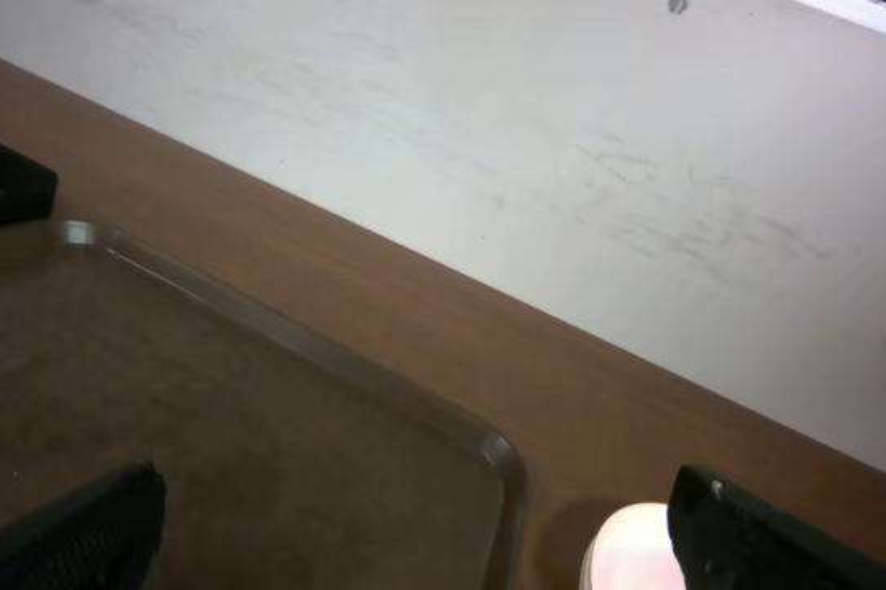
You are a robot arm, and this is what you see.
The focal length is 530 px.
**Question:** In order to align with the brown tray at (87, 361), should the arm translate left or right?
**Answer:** Pretty sure it's left.

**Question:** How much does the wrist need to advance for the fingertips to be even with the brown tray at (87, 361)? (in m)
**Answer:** Estimated 0.202 m.

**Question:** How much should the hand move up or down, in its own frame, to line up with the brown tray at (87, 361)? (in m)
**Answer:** It's 0.100 m down.

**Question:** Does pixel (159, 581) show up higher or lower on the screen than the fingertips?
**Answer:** In the photo, pixel (159, 581) appears lower than the fingertips.

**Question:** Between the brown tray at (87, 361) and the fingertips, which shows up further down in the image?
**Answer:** In the image, the fingertips appear further down.

